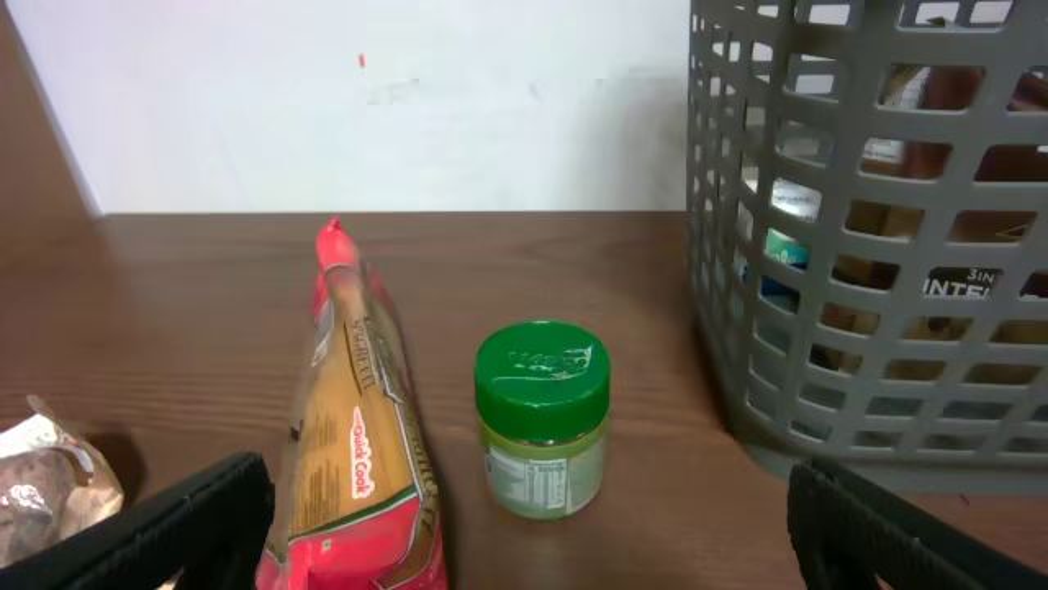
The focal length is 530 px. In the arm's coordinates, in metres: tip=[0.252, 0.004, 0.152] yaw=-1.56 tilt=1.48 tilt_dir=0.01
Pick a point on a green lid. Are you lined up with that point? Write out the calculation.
Green lid: pixel (544, 417)
Spot straight below the gripper: below the picture
Gap right in the picture ≈ 0.006 m
Gap up in the picture ≈ 0.110 m
Picture right, in the arm's axes = (cos(yaw), sin(yaw)) = (cos(-1.56), sin(-1.56)) = (0.011, -1.000)
Picture up, in the arm's axes = (-sin(yaw), cos(yaw)) = (1.000, 0.011)
Move = gap right × picture right + gap up × picture up = 0.006 × (0.011, -1.000) + 0.110 × (1.000, 0.011) = (0.110, -0.005) m
New position = tip + move = (0.252, 0.004) + (0.110, -0.005) = (0.362, -0.001) m
Length of the move = √(0.110² + (-0.005)²) = 0.110 m
Lined up (within 0.02 m)? 0.110 ≥ 0.02, so no
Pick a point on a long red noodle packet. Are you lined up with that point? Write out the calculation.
Long red noodle packet: pixel (354, 443)
Spot straight below the gripper: below the picture
Gap right in the picture ≈ -0.089 m
Gap up in the picture ≈ 0.124 m
Picture right, in the arm's axes = (cos(yaw), sin(yaw)) = (cos(-1.56), sin(-1.56)) = (0.011, -1.000)
Picture up, in the arm's axes = (-sin(yaw), cos(yaw)) = (1.000, 0.011)
Move = gap right × picture right + gap up × picture up = -0.089 × (0.011, -1.000) + 0.124 × (1.000, 0.011) = (0.123, 0.090) m
New position = tip + move = (0.252, 0.004) + (0.123, 0.090) = (0.375, 0.094) m
Length of the move = √(0.123² + 0.090²) = 0.152 m
Lined up (within 0.02 m)? 0.152 ≥ 0.02, so no
